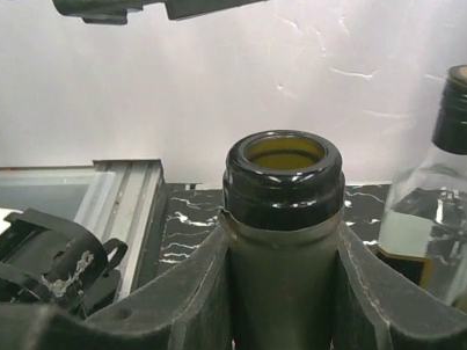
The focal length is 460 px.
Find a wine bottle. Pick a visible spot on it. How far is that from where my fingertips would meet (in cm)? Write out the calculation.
Where the fingertips would meet: at (284, 232), depth ≈ 14.9 cm
Wine bottle: at (284, 181), depth ≈ 10.0 cm
Ahead = object depth − fingertip depth = 10.0 − 14.9 = -4.9 cm
Right of the fingertips ≈ 0.0 cm
Down from the fingertips ≈ -1.8 cm
Straight-line distance = √(ahead² + right² + down²) = √((-4.9)² + 0.0² + (-1.8)²) = 5.2 cm
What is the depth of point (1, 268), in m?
0.304
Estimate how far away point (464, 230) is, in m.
0.274
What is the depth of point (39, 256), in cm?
32.0
